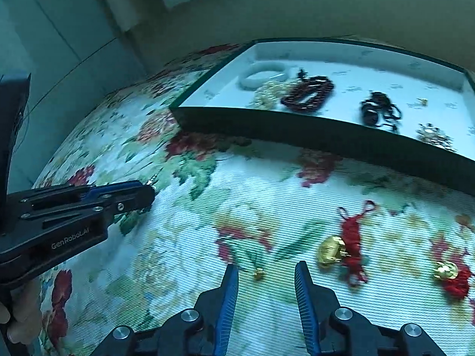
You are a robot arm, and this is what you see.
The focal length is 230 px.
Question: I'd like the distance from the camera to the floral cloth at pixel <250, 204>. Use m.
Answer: around 0.174 meters

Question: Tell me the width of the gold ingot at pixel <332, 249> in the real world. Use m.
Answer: around 0.019 meters

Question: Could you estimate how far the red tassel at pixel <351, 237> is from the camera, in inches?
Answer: around 5.3 inches

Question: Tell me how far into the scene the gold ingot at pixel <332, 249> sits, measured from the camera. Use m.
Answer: around 0.136 meters

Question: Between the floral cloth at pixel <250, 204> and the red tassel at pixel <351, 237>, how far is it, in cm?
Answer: around 7.8 centimeters

